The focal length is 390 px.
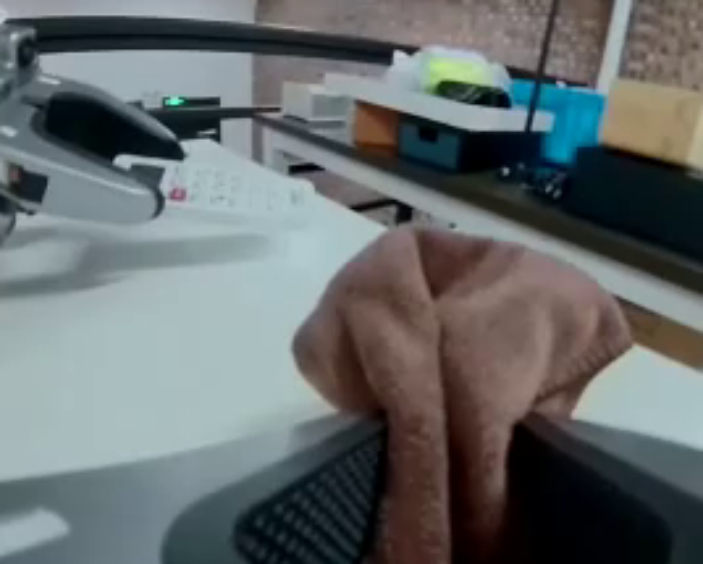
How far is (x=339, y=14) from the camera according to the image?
3902 mm

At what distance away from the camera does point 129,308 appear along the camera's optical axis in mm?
229

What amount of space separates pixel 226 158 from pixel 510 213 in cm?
37.8

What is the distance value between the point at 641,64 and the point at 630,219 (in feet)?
7.662

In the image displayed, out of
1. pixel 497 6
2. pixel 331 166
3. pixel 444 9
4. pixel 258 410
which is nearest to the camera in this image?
pixel 258 410

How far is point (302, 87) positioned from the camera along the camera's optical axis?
2.917 ft

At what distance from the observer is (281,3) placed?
480.9cm

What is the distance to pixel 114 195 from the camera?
0.204 metres

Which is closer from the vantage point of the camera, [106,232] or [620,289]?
[106,232]

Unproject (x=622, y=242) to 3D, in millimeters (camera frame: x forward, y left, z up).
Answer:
(345, -280, 35)

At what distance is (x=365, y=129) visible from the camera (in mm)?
697

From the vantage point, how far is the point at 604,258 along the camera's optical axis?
375 mm

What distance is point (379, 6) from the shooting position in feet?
11.136

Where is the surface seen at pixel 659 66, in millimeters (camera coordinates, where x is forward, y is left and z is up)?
(1645, -1786, 1268)

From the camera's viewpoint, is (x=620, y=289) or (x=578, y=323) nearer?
(x=578, y=323)

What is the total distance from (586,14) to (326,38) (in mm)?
2091

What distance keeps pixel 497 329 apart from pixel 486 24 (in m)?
3.302

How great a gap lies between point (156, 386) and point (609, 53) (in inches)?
105.57

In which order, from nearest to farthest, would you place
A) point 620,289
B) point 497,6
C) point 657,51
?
point 620,289
point 657,51
point 497,6

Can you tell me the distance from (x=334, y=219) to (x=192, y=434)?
23.6 centimetres

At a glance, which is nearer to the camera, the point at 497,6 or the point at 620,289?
the point at 620,289

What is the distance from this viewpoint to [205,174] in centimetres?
25.9

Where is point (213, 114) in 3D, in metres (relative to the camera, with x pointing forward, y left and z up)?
(1.018, 0.387, 0.436)
